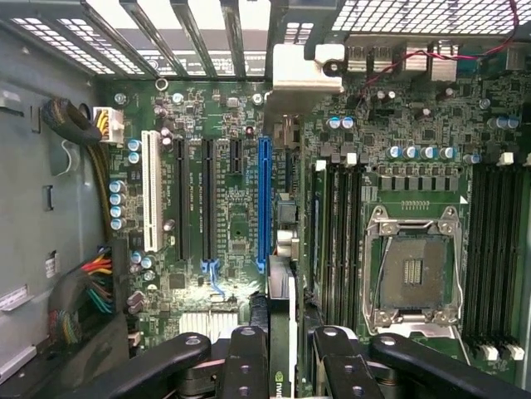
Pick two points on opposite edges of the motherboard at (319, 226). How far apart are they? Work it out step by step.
Real span ~ 30.8 cm
Endpoints: (111, 226), (519, 226)
Span in pixels = 519 - 111 = 408 px
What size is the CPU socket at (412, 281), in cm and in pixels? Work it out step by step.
Real span ~ 8.6 cm
Endpoints: (412, 332), (413, 219)
Span in pixels = sqrt((413 - 412)**2 + (332 - 219)**2) = 113 px
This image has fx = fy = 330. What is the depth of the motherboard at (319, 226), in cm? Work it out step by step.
Distance from the camera = focal length * real span / span in pixels = 330 * 30.8 / 408 = 24.9 cm
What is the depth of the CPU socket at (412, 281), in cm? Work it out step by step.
Distance from the camera = focal length * real span / span in pixels = 330 * 8.6 / 113 = 25.1 cm
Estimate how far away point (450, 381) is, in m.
0.080
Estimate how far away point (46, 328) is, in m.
0.181
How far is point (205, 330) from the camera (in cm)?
25.0
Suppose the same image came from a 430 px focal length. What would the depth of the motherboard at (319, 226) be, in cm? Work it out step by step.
Distance from the camera = focal length * real span / span in pixels = 430 * 30.8 / 408 = 32.5 cm
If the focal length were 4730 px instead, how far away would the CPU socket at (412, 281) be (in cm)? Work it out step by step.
Distance from the camera = focal length * real span / span in pixels = 4730 * 8.6 / 113 = 360.0 cm
